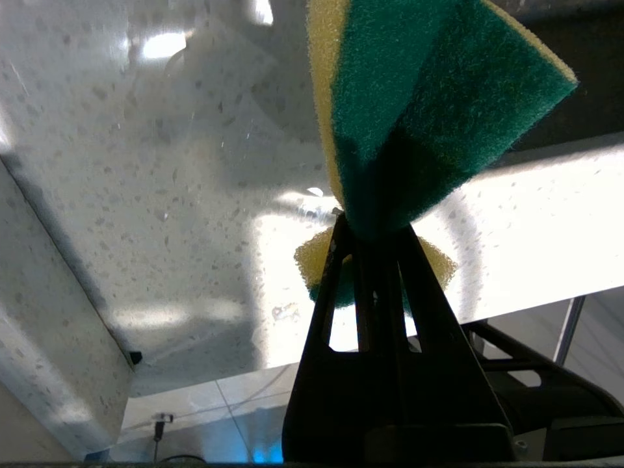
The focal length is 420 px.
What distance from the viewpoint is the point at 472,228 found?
0.205 metres

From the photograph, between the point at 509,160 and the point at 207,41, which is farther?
the point at 509,160

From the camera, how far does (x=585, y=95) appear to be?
9.33 inches

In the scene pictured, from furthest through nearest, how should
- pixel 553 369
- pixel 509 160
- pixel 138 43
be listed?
pixel 553 369 > pixel 509 160 > pixel 138 43

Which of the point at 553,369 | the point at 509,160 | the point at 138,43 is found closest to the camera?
the point at 138,43

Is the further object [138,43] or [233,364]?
[233,364]

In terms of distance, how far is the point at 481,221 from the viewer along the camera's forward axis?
203 mm

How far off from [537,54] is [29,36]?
149 mm

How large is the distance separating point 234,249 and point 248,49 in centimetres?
8.4

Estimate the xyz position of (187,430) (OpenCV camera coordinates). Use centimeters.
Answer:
(-42.8, 68.0, 146.4)

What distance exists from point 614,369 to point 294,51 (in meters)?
0.906

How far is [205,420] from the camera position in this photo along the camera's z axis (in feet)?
4.786

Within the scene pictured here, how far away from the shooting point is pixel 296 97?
16.1 centimetres

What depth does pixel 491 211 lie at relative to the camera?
0.659ft

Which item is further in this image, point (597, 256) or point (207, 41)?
point (597, 256)

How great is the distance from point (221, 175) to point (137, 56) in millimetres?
51

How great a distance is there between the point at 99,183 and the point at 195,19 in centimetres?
7.2

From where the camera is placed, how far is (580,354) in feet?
2.816

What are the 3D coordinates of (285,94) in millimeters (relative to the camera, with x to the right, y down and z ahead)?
(-10, -52, 160)

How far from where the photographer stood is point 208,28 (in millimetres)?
145

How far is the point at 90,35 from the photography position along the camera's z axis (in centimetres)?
14.1

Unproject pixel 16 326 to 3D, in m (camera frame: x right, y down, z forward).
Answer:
(-0.100, 0.032, 0.147)
